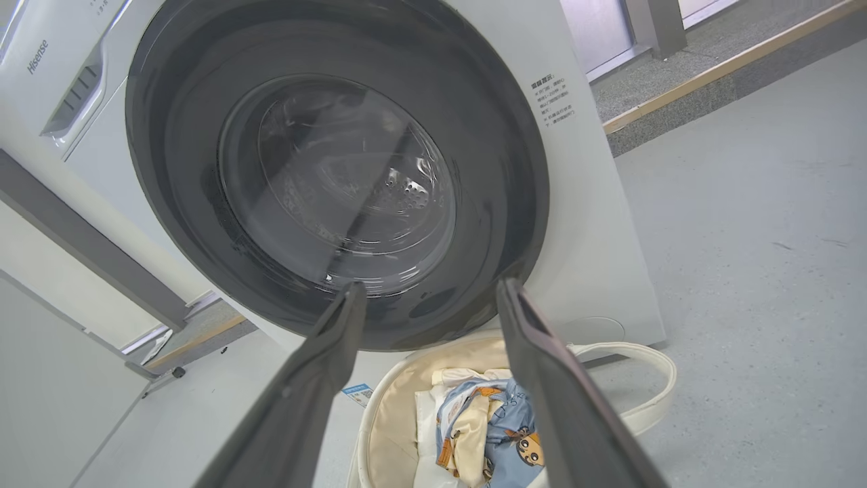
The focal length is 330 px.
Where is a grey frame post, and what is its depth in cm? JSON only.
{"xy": [91, 241], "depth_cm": 157.8}
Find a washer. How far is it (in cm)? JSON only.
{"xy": [362, 137], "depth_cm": 39.5}
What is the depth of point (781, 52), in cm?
79.3
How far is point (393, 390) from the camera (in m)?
0.53
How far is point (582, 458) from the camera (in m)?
0.06
